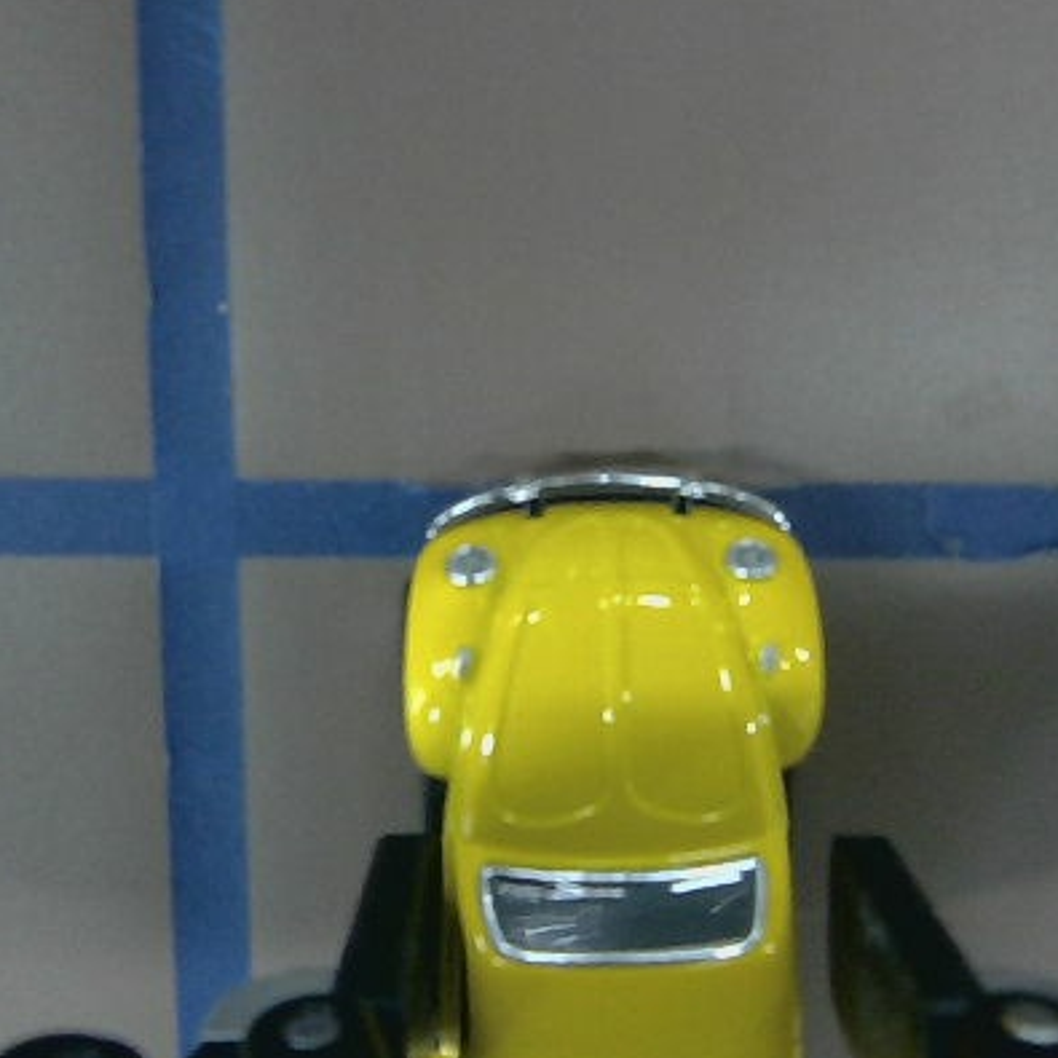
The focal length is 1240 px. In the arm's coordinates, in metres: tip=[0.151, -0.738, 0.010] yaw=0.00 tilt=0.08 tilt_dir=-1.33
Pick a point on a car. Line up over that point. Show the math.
Car: at (617, 622)
Where the gripper would land: (633, 904)
Gap right in the picture ≈ -0.003 m
Gap up in the picture ≈ 0.041 m
Picture right, in the arm's axes = (cos(yaw), sin(yaw)) = (cos(0.00), sin(0.00)) = (1.000, 0.000)
Picture up, in the arm's axes = (-sin(yaw), cos(yaw)) = (0.000, 1.000)
Move = gap right × picture right + gap up × picture up = -0.003 × (1.000, 0.000) + 0.041 × (0.000, 1.000) = (-0.003, 0.041) m
Target = tip + move = (0.151, -0.738) + (-0.003, 0.041) = (0.148, -0.697) m
Distance to move = √((-0.003)² + 0.041²) = 0.041 m
Lined up before the move (within 0.02 m)? 0.041 ≥ 0.02, so no
